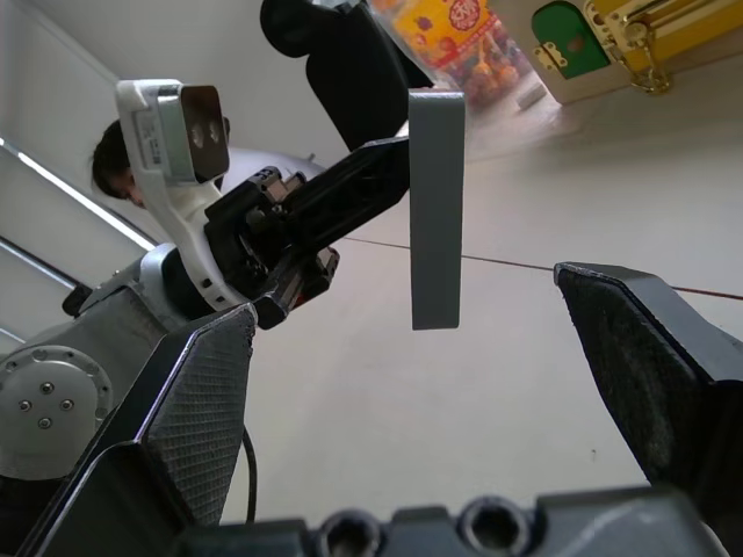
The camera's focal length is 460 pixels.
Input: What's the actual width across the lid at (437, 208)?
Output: Approx. 1.5 cm.
